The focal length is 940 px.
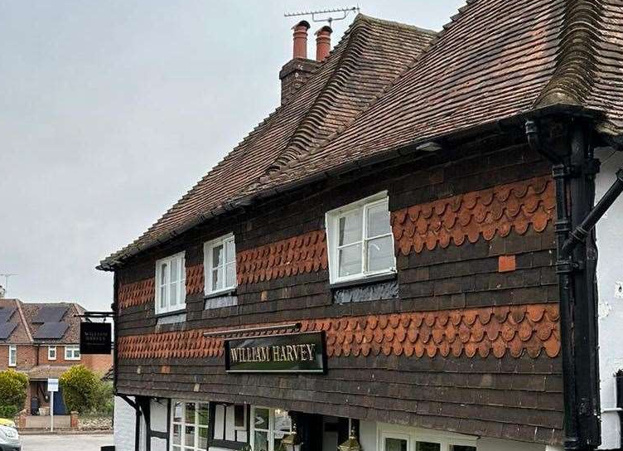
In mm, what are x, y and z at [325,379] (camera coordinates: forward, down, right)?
(10141, 1670, 157)

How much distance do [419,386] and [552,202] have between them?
2251mm

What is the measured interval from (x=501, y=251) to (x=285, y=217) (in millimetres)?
4349

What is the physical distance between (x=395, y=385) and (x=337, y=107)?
615 cm

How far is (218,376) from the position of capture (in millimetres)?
13039

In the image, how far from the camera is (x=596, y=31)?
7955 mm

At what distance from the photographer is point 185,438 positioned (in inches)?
613

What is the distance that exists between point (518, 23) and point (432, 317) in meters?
3.01

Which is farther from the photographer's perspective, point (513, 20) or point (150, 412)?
point (150, 412)

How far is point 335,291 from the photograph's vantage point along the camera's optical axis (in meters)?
10.2

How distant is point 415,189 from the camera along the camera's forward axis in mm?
8750

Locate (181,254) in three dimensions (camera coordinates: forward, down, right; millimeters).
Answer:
(15200, 467, -2131)

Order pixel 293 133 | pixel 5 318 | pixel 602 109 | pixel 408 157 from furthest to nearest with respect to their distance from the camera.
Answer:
pixel 5 318
pixel 293 133
pixel 408 157
pixel 602 109

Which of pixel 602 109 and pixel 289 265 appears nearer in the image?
pixel 602 109

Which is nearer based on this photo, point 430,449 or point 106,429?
point 430,449

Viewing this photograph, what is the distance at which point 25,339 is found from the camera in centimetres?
5707

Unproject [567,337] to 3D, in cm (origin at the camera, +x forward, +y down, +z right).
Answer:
(680, 80, 184)

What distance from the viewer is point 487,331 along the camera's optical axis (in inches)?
301

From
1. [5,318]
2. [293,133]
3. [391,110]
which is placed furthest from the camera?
[5,318]

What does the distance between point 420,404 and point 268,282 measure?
3.89 meters

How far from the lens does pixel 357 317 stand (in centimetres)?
964

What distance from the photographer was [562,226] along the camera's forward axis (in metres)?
6.90

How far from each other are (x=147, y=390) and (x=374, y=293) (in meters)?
7.83
